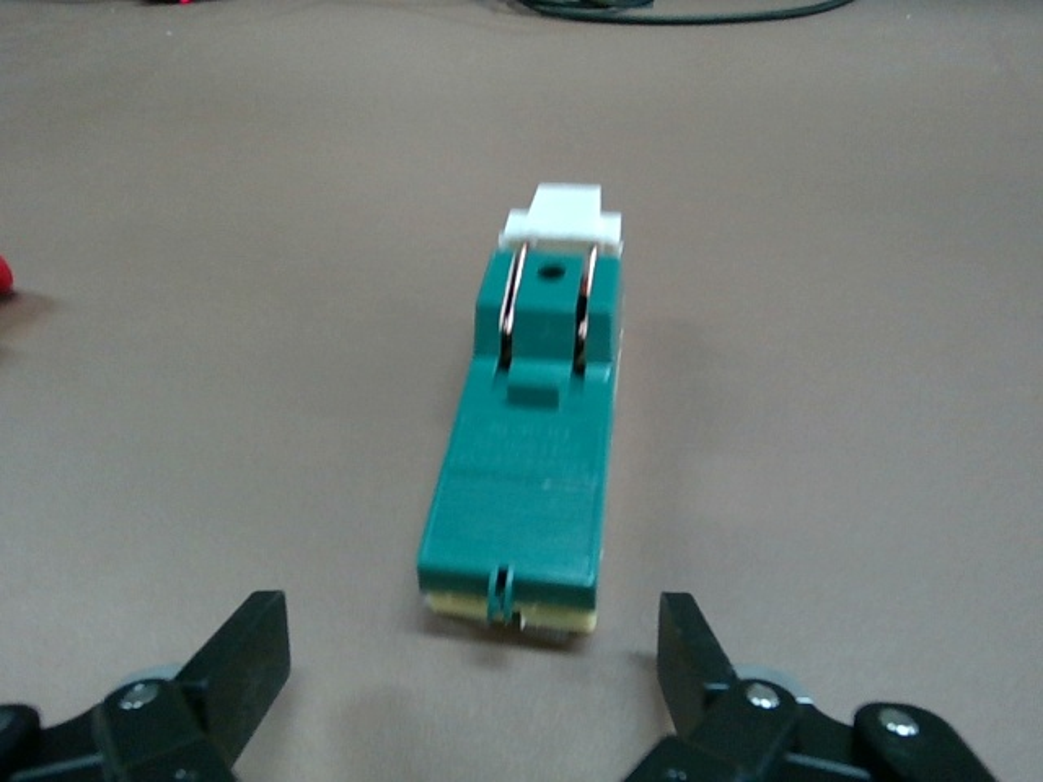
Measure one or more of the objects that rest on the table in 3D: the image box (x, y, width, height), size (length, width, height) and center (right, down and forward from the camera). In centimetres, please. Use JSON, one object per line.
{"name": "teal plastic device", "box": [417, 186, 206, 446], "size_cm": [13.6, 4.2, 4.9], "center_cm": [0.6, -0.1, 18.9]}

